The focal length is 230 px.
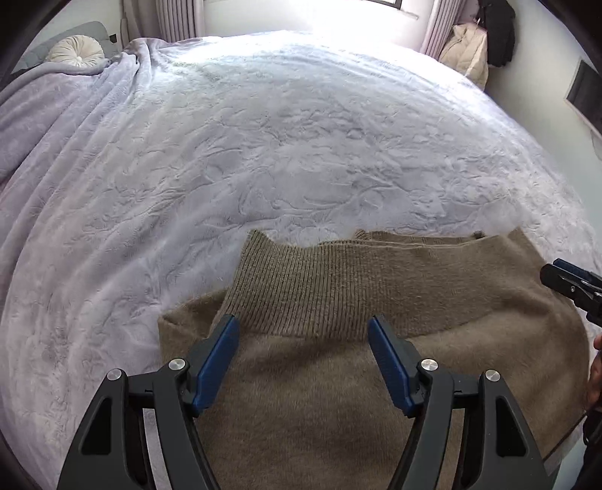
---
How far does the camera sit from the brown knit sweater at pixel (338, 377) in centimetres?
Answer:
12
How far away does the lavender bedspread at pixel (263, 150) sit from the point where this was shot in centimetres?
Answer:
24
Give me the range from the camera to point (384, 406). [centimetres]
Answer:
11
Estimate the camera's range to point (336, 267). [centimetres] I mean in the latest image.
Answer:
16
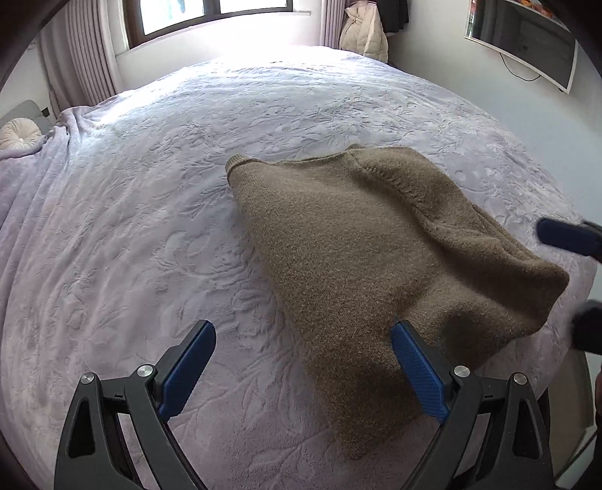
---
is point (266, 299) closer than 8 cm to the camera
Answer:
no
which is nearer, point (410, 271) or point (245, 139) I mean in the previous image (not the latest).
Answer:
point (410, 271)
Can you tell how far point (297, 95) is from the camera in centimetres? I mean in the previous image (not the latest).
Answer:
31
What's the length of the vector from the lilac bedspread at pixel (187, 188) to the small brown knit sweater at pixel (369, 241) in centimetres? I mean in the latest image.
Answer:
25
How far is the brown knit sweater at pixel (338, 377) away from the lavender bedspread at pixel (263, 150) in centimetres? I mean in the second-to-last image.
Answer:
23
